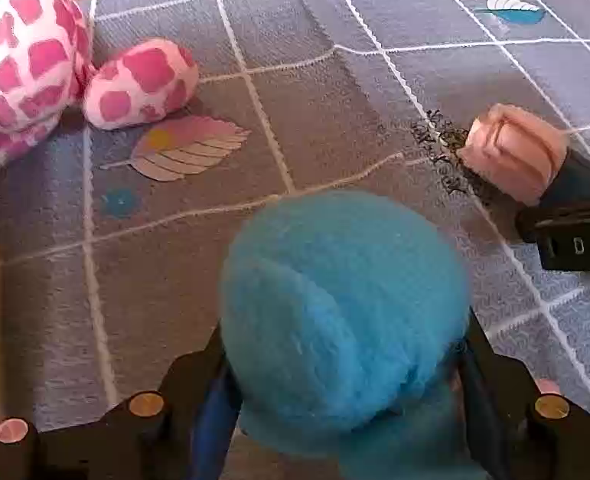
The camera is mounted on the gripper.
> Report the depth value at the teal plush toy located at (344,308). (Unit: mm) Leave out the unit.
88
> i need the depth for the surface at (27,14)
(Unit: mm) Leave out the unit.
168
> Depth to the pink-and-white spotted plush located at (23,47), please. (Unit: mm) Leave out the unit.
171
